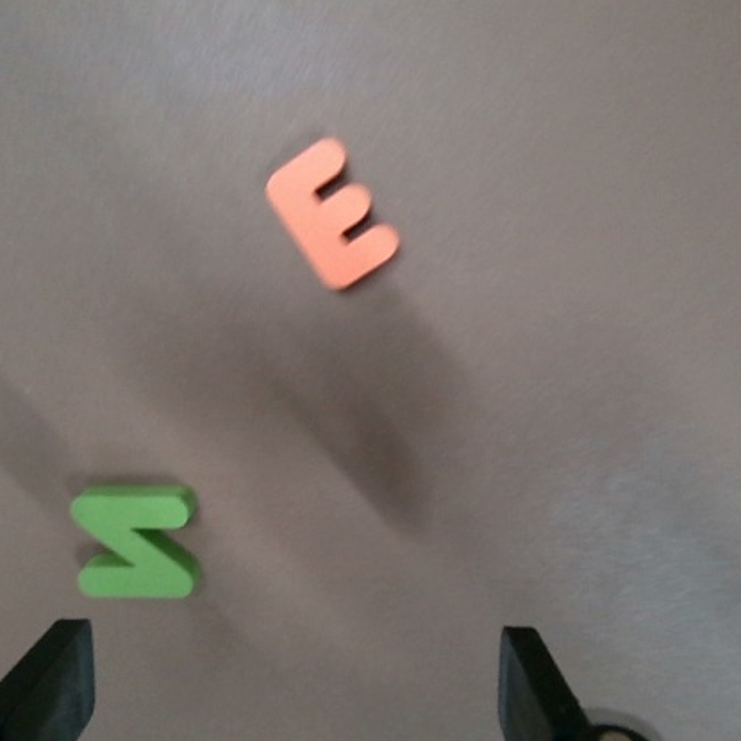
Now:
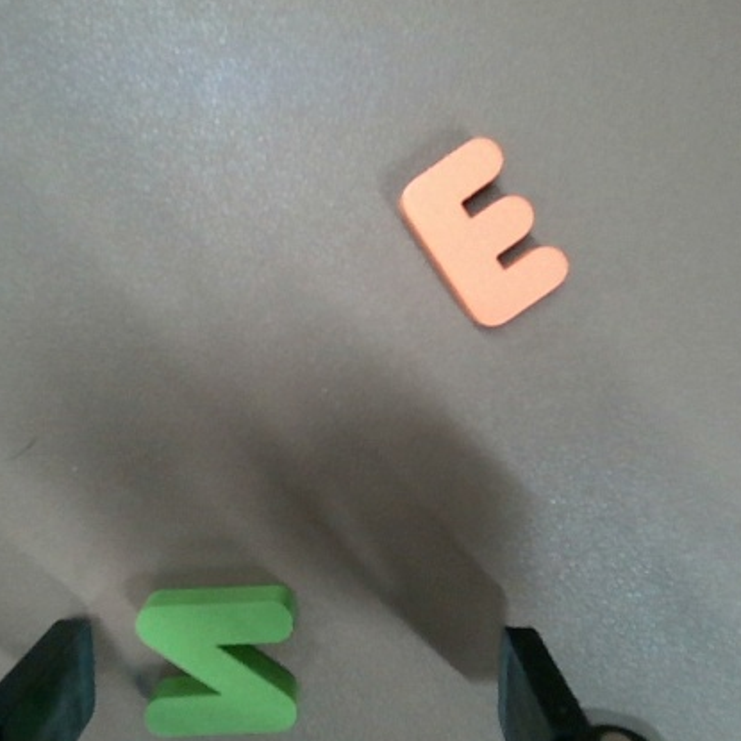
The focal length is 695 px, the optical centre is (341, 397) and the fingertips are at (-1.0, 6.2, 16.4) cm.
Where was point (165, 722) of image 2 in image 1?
[92, 585]
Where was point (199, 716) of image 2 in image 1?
[118, 583]
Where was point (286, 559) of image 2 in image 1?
[187, 466]
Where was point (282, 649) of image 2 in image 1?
[181, 533]
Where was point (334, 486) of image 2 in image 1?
[224, 411]
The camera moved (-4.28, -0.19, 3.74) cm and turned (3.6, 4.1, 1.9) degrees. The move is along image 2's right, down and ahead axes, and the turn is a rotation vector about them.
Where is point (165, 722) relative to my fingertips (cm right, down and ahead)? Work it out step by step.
Match in image 1: (92, 585)
Lens distortion: small
With the camera's turn undone = (92, 585) rotated by (-3.6, -4.1, -1.9) degrees = (36, 648)
Disparity in x = 36 - 165 = -129 px
Pixels from centre = 36 - 341 = -305 px
Depth = (focal length * move right - pixels from centre * move ahead) / disparity = (695 * (-4.28) - (-305) * 3.74) / (-129) = (-2974.6 - (-1140.7)) / (-129) = -1833.9 / (-129) = 14.2 cm
Right of the camera = (x - centre x) * depth / focal length = (165 - 341) * 14.2 / 695 = -3.6 cm
Down from the camera = (y - centre y) * depth / focal length = (722 - 397) * 14.2 / 695 = 6.6 cm
From the fingertips = (right, down, depth) - fingertips = (-3.6, 6.6, 14.2) - (-1.0, 6.2, 16.4) = (-2.6, 0.4, -2.2) cm
Would closing now pinch that exact spot? maybe
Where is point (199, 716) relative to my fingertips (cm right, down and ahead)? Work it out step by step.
Match in image 1: (118, 583)
Lens distortion: small
With the camera's turn undone = (118, 583) rotated by (-3.6, -4.1, -1.9) degrees = (64, 645)
Disparity in x = 64 - 199 = -135 px
Pixels from centre = 64 - 341 = -277 px
Depth = (focal length * move right - pixels from centre * move ahead) / disparity = (695 * (-4.28) - (-277) * 3.74) / (-135) = (-2974.6 - (-1035.98)) / (-135) = -1938.62 / (-135) = 14.4 cm
Right of the camera = (x - centre x) * depth / focal length = (199 - 341) * 14.4 / 695 = -2.9 cm
Down from the camera = (y - centre y) * depth / focal length = (716 - 397) * 14.4 / 695 = 6.6 cm
From the fingertips = (right, down, depth) - fingertips = (-2.9, 6.6, 14.4) - (-1.0, 6.2, 16.4) = (-1.9, 0.4, -2.0) cm
Would closing now pinch that exact spot? yes
